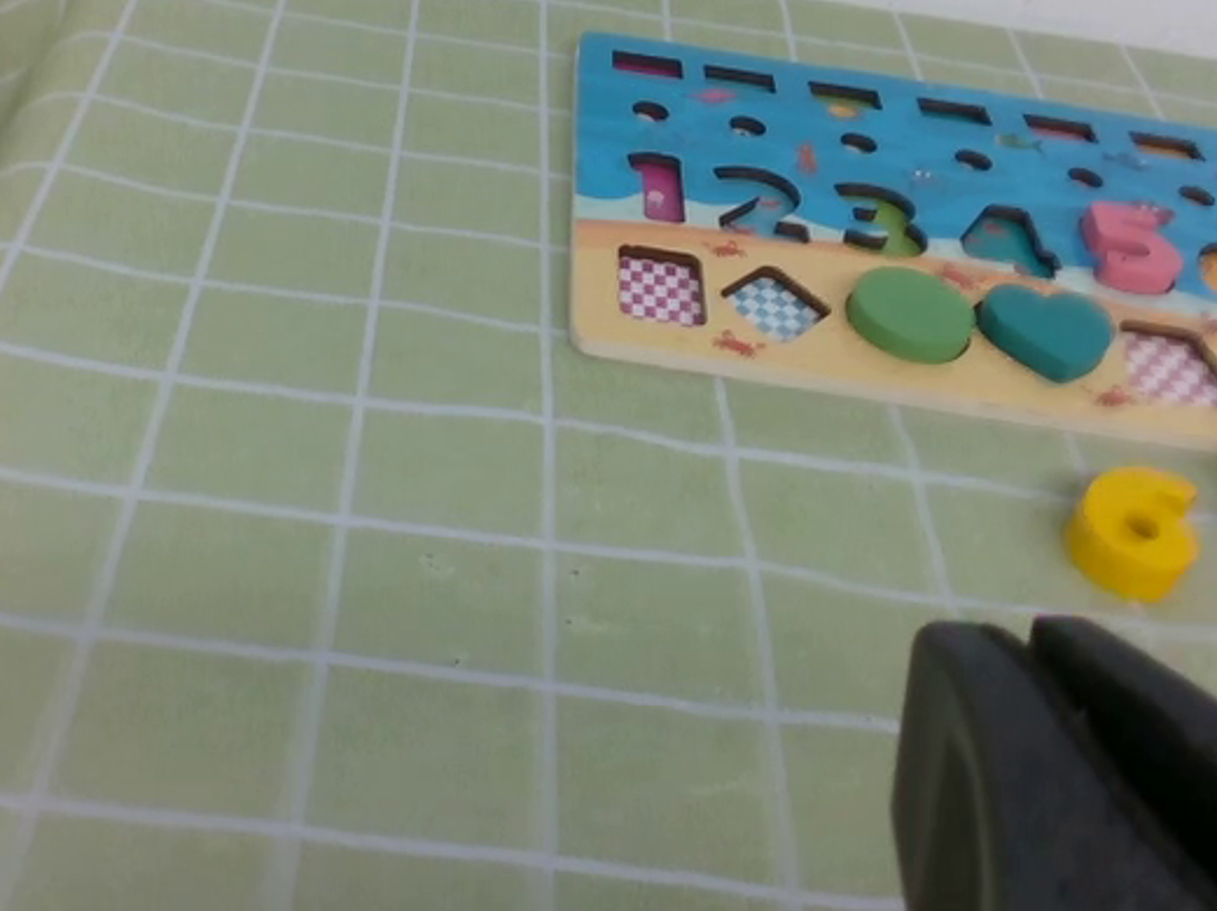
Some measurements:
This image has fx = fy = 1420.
What gripper opening do I need for the green circle, in centimeters? Answer: 3.4 cm
So how far away from us is the board in this picture, in centimeters? Answer: 44.8 cm
distance from camera to the teal heart, in centimeters? Answer: 39.9 cm
